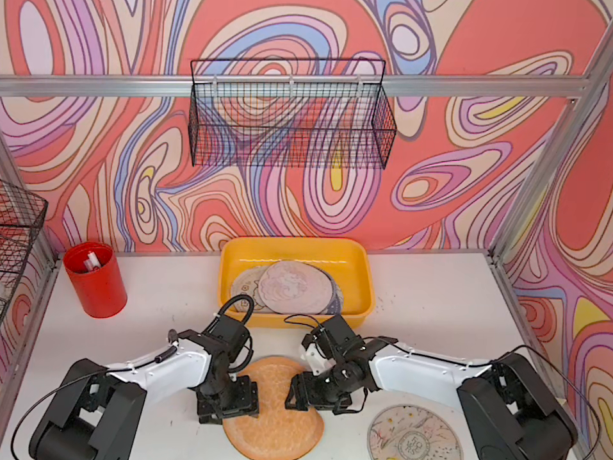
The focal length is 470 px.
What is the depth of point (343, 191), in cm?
113.6
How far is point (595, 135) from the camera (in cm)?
92.6
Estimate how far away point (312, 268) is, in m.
1.185
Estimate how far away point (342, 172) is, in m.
1.097
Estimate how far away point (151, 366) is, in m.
0.583
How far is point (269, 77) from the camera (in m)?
0.914
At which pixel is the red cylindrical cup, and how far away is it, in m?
(95, 270), 1.017 m
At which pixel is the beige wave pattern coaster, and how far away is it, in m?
(412, 448), 0.898 m
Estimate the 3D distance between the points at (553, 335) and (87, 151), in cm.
111.9
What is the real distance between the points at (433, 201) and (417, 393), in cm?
68.0
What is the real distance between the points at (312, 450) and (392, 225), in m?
0.620
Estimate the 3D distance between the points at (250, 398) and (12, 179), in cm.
72.5
